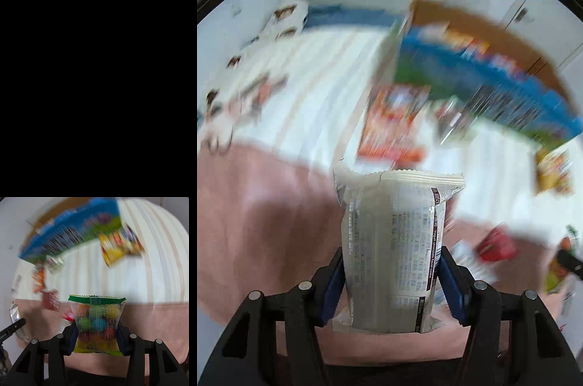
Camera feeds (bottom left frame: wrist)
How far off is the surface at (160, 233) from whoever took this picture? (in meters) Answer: 0.159 meters
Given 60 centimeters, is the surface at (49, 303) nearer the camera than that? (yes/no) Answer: yes
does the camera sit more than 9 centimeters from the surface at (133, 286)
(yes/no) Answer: yes
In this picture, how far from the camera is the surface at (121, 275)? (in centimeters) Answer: 19.2 centimeters
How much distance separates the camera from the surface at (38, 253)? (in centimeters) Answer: 22.0 centimeters
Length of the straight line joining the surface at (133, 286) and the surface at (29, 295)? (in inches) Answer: 15.8 inches
